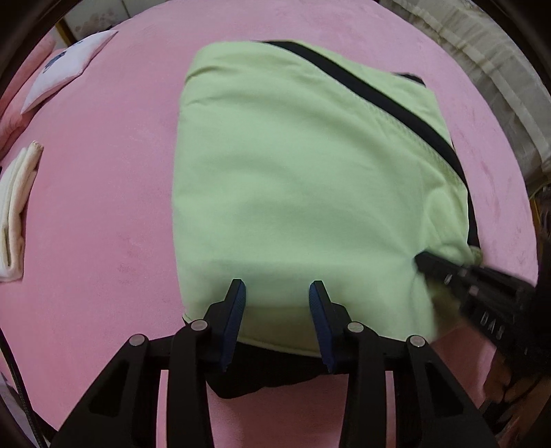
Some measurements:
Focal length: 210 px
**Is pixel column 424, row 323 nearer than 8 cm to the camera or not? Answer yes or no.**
no

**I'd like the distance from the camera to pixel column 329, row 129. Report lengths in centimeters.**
15.8 cm from the camera.

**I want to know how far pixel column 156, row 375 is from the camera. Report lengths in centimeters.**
Roughly 5.9 cm.

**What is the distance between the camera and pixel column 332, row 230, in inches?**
The depth is 5.6 in.

